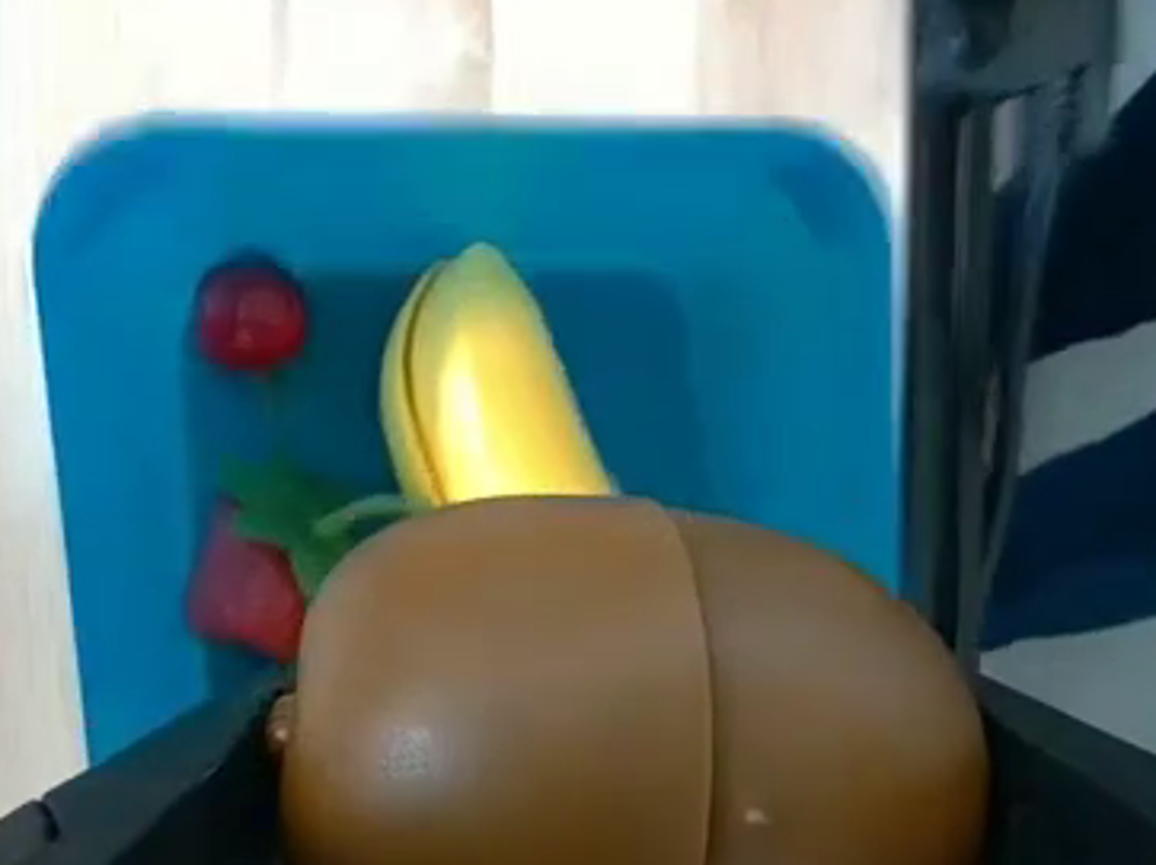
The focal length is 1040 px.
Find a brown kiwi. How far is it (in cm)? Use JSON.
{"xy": [630, 799], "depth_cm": 7.8}
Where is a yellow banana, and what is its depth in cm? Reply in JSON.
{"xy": [486, 381], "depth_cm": 18.5}
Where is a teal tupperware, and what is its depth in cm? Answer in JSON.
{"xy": [122, 381], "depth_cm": 16.4}
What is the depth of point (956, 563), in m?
0.24
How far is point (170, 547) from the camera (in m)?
0.18
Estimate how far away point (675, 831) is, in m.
0.08
